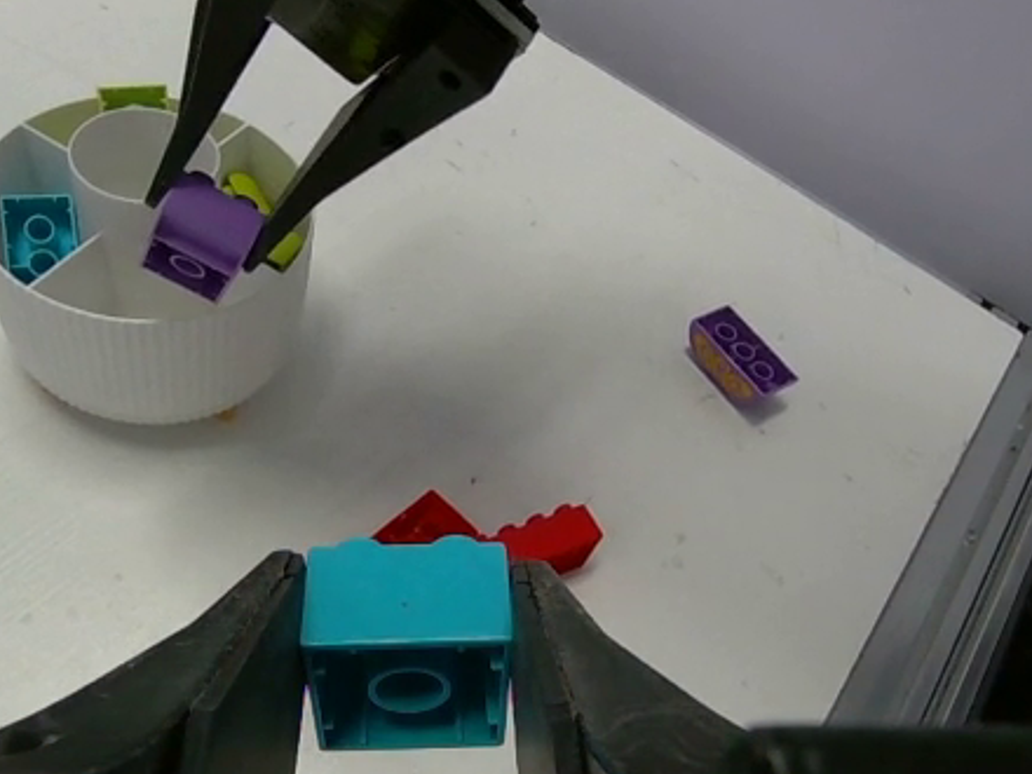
(1) If the photo were flipped vertically, which side would the lime green lego at (137,92) be on, left or right?
Solution: left
(2) Using clock directions with 12 straight ahead, is the purple brick at (205,238) nearer 3 o'clock or 9 o'clock for someone in front of the camera facing it?
Solution: 3 o'clock
(3) Counting objects from the left edge of the photo, would the cyan lego at (406,629) be counted before the purple brick at (205,238)?
Solution: no
(4) Is a leftward move in the image the correct choice for getting from the cyan lego at (406,629) to the lime green lego at (137,92)?
Solution: yes
(5) If a point cloud filter discards everything beyond a cutoff distance, which of the cyan lego at (406,629) or the purple brick at (205,238) could survive while the other is cut?
Solution: the cyan lego
